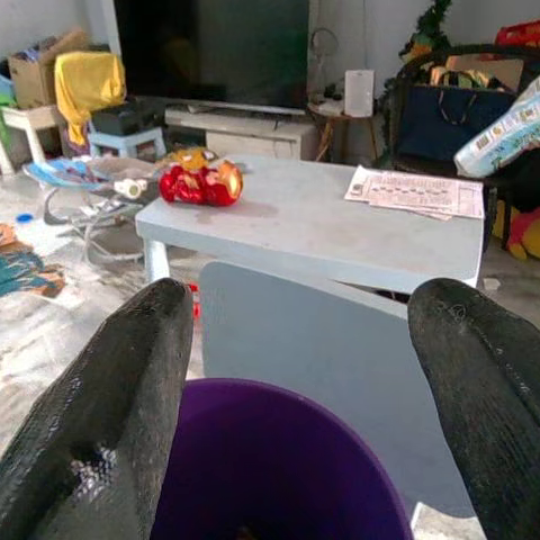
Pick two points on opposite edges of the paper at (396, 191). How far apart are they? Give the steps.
Actual size ≈ 31.2 cm
Endpoints: (349, 185), (483, 204)
Size in the image = √((483 − 349)² + (204 − 185)²) = 135 px
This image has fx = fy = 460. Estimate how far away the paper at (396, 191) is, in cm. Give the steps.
Distance = focal length × actual size / size in the image = 460 × 31.2 / 135 = 106.3 cm
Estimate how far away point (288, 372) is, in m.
0.521
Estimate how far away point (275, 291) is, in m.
0.487
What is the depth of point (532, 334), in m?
0.071
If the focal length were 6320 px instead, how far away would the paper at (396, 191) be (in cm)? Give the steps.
Distance = focal length × actual size / size in the image = 6320 × 31.2 / 135 = 1460.6 cm
